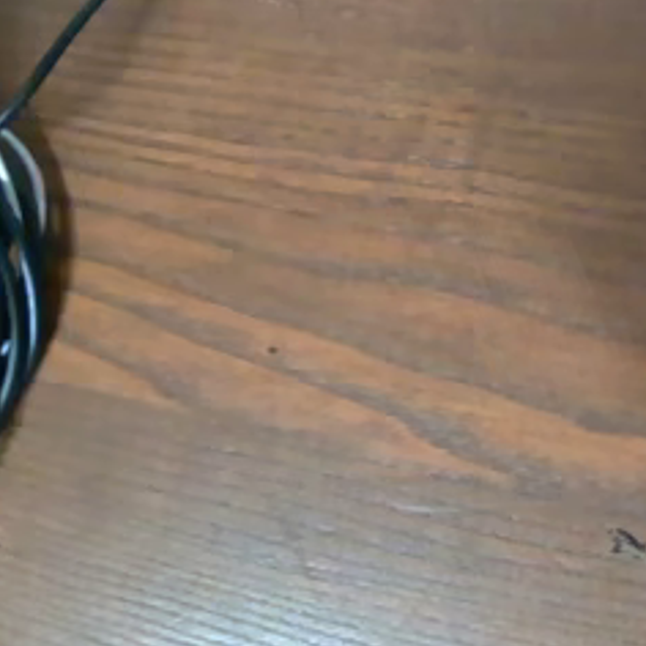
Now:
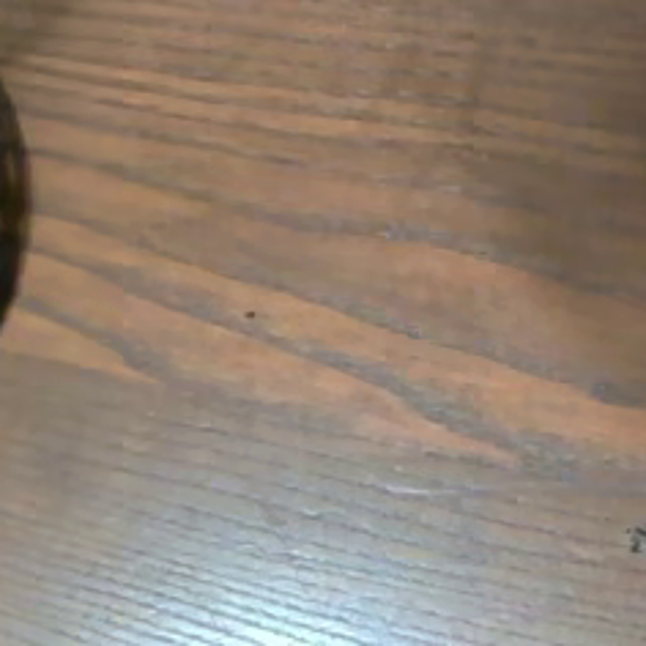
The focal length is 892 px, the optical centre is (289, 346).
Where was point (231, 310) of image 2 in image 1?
[255, 346]
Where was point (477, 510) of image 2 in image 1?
[475, 526]
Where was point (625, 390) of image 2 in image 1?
[606, 418]
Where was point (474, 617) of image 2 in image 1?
[473, 622]
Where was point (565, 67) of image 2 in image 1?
[552, 136]
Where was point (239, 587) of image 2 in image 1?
[259, 596]
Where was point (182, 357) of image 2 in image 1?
[210, 387]
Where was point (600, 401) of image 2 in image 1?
[585, 428]
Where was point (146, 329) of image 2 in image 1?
[177, 362]
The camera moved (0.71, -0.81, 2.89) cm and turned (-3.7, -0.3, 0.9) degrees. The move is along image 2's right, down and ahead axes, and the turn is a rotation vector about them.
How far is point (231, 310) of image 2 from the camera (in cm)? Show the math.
In image 1: (255, 346)
Lens distortion: small
Without the rotation = (255, 346) rotated by (3.7, 0.3, -0.9) degrees = (259, 289)
Disparity in x = 259 − 231 = 28 px
Pixels from centre = 259 − 289 = -30 px
Depth = (focal length × move right − pixels from centre × move ahead) / disparity = (892 × 0.71 − (-30) × 2.89) / 28 = (633.32 − (-86.7)) / 28 = 720.02 / 28 = 25.7 cm
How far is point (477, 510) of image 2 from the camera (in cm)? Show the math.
In image 1: (475, 526)
Lens distortion: small
Without the rotation = (475, 526) rotated by (3.7, 0.3, -0.9) degrees = (480, 464)
Disparity in y = 464 − 510 = -46 px
Pixels from centre = 464 − 346 = 118 px
Depth = (focal length × move down − pixels from centre × move ahead) / disparity = (892 × (-0.81) − 118 × 2.89) / (-46) = (-722.52 − 341.02) / (-46) = -1063.54 / (-46) = 23.1 cm
